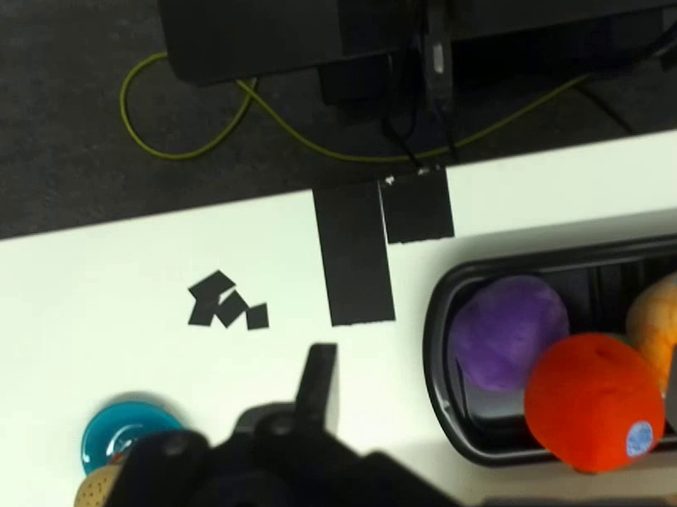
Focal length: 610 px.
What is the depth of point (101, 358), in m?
0.502
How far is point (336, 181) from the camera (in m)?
1.264
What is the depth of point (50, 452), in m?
0.523
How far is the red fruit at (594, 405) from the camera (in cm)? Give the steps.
True span ≈ 7.7 cm
Edge pixels: (557, 456), (636, 350)
Span in pixels = √((636 - 557)² + (456 - 350)²) = 132 px
Distance = focal length × true span / span in pixels = 610 × 7.7 / 132 = 35.6 cm
